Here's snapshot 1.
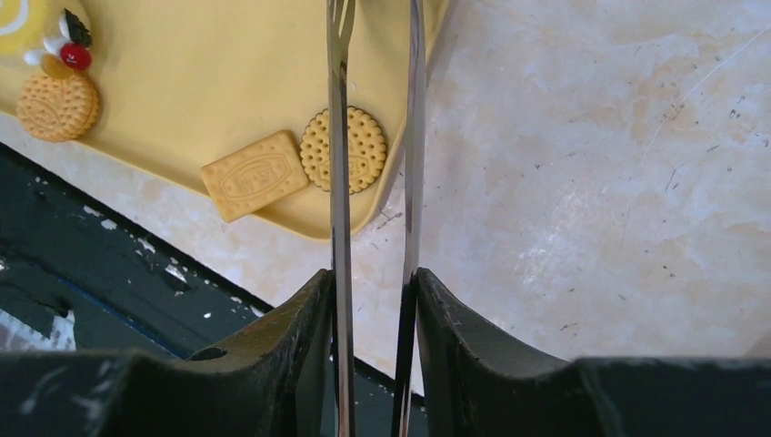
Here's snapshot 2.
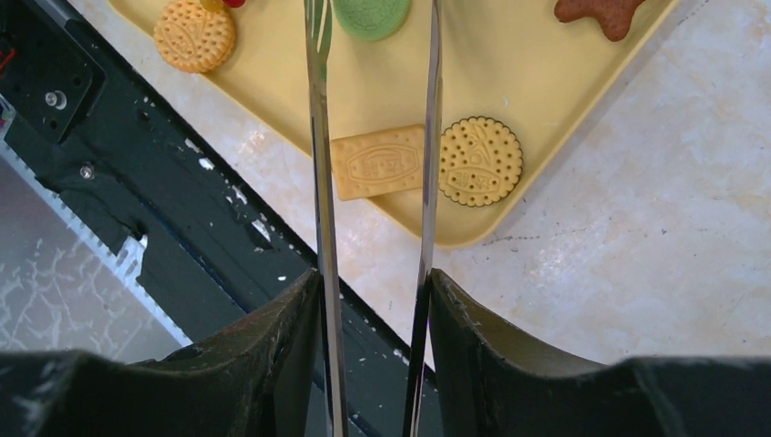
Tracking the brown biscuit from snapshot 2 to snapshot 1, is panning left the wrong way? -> no
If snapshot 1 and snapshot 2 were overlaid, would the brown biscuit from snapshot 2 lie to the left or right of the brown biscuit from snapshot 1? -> right
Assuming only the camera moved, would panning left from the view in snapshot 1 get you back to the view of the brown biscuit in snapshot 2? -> yes
